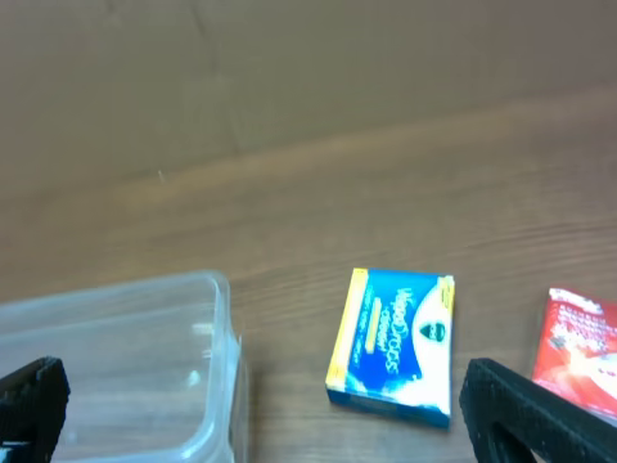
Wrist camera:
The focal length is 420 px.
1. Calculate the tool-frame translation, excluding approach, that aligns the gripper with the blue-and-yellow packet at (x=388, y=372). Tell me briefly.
Go 8.9 centimeters right and 13.8 centimeters down.
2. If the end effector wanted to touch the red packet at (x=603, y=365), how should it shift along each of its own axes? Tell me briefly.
Move 21.2 centimeters right, 11.1 centimeters down and 12.7 centimeters forward.
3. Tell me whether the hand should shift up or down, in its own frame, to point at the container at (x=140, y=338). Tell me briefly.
Move the gripper down.
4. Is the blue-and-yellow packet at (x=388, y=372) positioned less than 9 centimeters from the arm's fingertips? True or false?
false
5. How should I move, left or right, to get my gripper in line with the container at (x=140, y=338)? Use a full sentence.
For alignment with the container at (x=140, y=338), the direction of travel is left.
